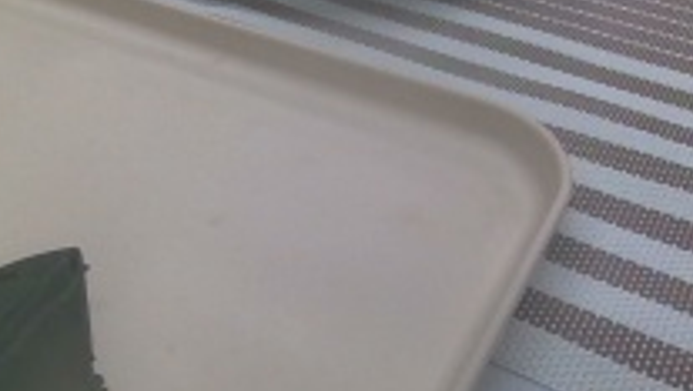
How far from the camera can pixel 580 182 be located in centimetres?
21.3

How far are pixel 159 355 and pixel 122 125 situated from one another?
9.0 centimetres

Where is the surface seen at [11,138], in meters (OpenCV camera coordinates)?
(-0.103, -0.017, 0.222)

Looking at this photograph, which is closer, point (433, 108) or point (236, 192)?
point (236, 192)

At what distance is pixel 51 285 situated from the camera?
80 millimetres

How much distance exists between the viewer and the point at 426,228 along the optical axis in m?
0.19

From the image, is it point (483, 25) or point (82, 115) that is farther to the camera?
point (483, 25)

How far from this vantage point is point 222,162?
8.41 inches

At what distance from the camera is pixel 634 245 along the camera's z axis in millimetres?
194

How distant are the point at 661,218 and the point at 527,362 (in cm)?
6.6

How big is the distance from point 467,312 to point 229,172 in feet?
0.26

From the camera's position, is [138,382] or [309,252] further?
[309,252]

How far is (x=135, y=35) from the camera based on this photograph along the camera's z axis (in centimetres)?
26.6

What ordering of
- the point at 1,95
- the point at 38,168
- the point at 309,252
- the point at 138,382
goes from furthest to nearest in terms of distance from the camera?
the point at 1,95, the point at 38,168, the point at 309,252, the point at 138,382

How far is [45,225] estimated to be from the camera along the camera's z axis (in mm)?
193

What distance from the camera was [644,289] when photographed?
0.18 metres

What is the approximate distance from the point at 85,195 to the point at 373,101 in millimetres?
92

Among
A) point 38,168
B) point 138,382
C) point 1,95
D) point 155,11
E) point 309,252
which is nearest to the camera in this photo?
point 138,382

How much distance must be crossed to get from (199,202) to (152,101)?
5.2 centimetres

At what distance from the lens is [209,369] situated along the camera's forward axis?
161 mm

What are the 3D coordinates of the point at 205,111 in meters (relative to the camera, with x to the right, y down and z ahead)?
(-0.045, -0.026, 0.232)

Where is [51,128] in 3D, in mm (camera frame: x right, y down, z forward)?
(-92, -21, 225)

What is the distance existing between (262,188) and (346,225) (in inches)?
1.09
